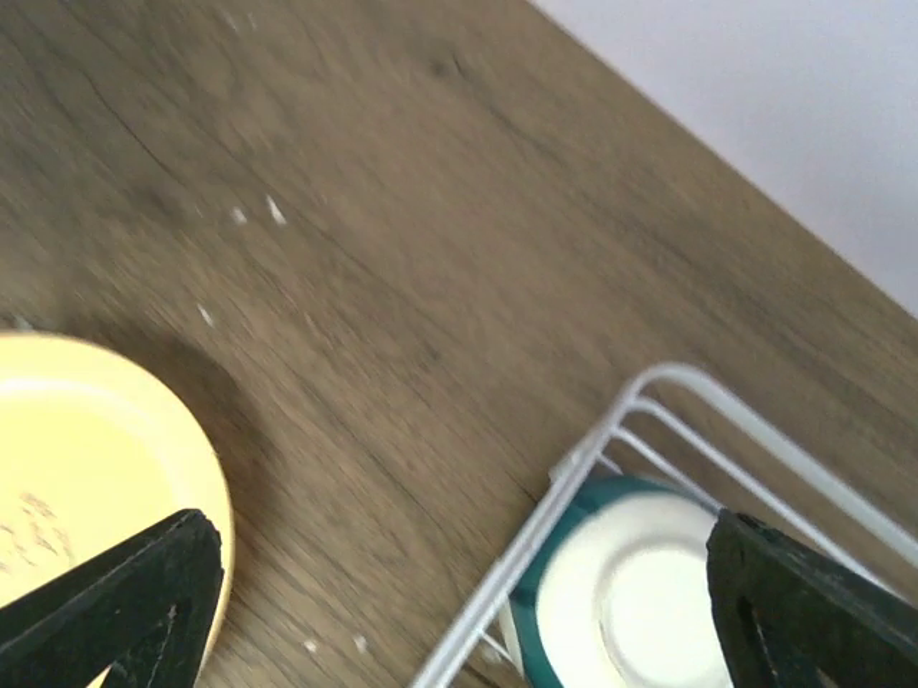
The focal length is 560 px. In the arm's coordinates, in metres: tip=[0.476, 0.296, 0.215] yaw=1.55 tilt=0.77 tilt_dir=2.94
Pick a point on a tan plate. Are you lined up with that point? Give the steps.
Tan plate: pixel (106, 455)
Going straight down, the gripper lands at: (396, 533)
Offset right in the image ~ -0.139 m
Offset up in the image ~ 0.033 m
Image right, in the arm's axes = (cos(yaw), sin(yaw)) = (cos(1.55), sin(1.55)) = (0.021, 1.000)
Image up, in the arm's axes = (-sin(yaw), cos(yaw)) = (-1.000, 0.021)
Move = offset right * image right + offset up * image up = -0.139 * (0.021, 1.000) + 0.033 * (-1.000, 0.021) = (-0.036, -0.138) m
Target = tip + move = (0.476, 0.296) + (-0.036, -0.138) = (0.440, 0.158) m
Distance to move = sqrt((-0.036)**2 + (-0.138)**2) = 0.143 m
Lined up (within 0.02 m)? 0.143 >= 0.02, so no
